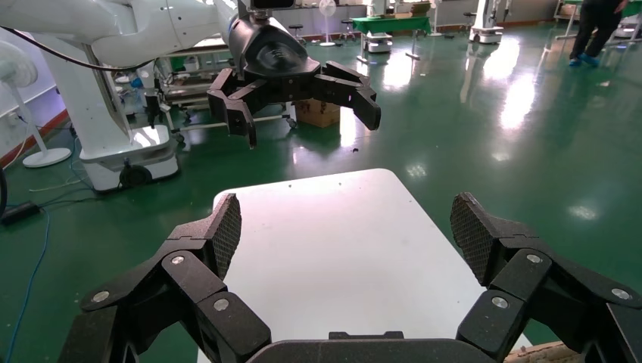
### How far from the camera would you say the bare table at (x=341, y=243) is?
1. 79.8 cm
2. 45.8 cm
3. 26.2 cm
1

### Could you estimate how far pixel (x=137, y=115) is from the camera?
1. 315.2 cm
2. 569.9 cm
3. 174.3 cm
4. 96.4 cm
1

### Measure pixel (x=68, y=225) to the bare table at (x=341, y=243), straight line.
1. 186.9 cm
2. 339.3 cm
1

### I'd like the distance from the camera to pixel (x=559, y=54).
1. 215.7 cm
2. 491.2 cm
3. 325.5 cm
2

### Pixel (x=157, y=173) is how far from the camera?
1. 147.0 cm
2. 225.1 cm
2

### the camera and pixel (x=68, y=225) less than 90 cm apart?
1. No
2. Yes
1

